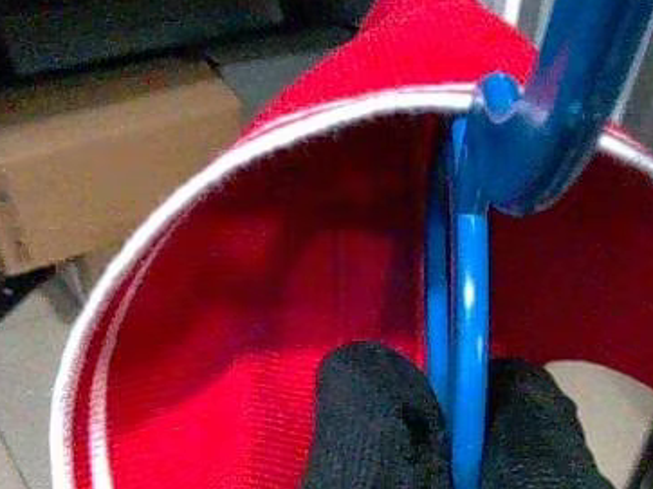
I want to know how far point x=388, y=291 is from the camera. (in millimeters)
~135 mm

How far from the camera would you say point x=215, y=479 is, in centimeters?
~11.2 cm

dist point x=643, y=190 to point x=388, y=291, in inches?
~2.2 in

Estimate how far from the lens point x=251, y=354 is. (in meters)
~0.125 m

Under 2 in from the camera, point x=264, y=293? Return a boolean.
false

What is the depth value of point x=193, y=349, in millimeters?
~118 mm

